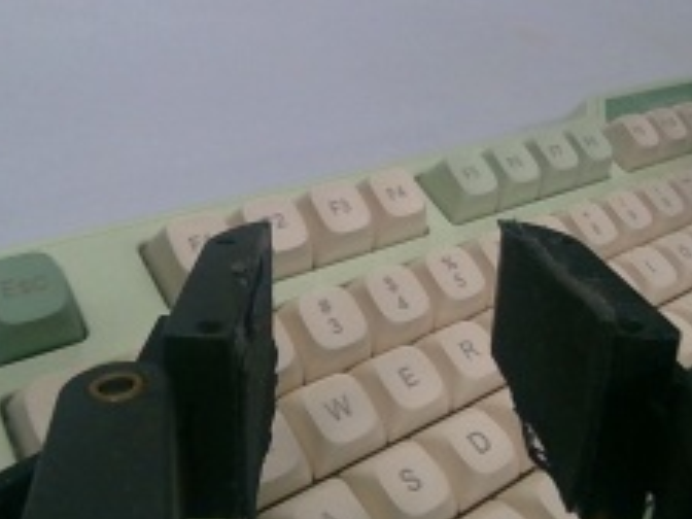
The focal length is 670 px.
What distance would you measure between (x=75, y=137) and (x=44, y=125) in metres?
0.011

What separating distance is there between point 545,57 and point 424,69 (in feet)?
0.273

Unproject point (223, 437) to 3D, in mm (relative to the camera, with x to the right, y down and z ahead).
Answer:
(-14, 20, 75)

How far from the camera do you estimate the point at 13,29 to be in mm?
240

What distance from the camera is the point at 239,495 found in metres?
0.077

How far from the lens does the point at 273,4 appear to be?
30.7cm

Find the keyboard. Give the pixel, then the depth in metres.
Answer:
[653, 208], 0.206 metres

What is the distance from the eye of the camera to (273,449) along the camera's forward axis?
0.119m

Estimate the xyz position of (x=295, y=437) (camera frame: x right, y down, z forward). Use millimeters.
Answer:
(-10, 33, 123)

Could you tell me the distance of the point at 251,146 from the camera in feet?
0.754

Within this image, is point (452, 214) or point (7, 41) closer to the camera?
point (452, 214)

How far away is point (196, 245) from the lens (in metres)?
0.138

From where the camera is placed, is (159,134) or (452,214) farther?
(159,134)

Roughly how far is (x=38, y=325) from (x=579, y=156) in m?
0.165

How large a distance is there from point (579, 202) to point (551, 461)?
0.135 m

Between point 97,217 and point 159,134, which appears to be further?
point 159,134

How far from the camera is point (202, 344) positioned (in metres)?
0.072

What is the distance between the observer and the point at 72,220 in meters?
0.184
